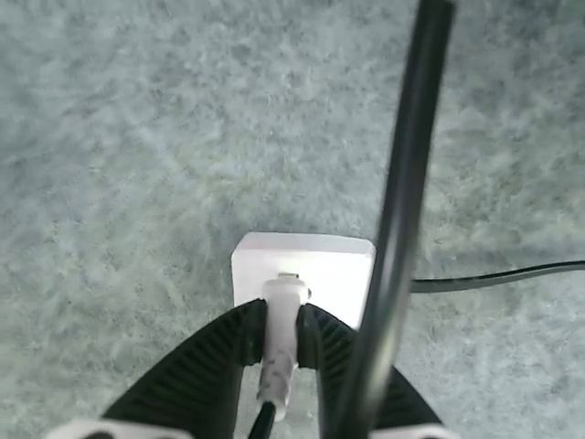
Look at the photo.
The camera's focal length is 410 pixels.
Operator: From where the camera is, is the spot at [511, 333] the more distant one compared to the spot at [115, 32]? Reply YES or NO.
Robot: YES.
Operator: So which is further, the spot at [80, 349] or the spot at [195, 407]?
Robot: spot at [80, 349]
Operator: The spot at [44, 234] is how far from the camera in centimeters? Digits only.
Robot: 16.2
Operator: If I drew a straight line from the spot at [80, 349] to the spot at [30, 128], how long would it be in centimeters? Digits only.
Robot: 9.9
Operator: If you stretched a string from the spot at [44, 234] straight to the spot at [446, 269], how long would it be in centimeters? Digits only.
Robot: 15.8
Operator: How far does the spot at [511, 333] sit from the spot at [115, 32] in centimeters? Digits only.
Robot: 18.5
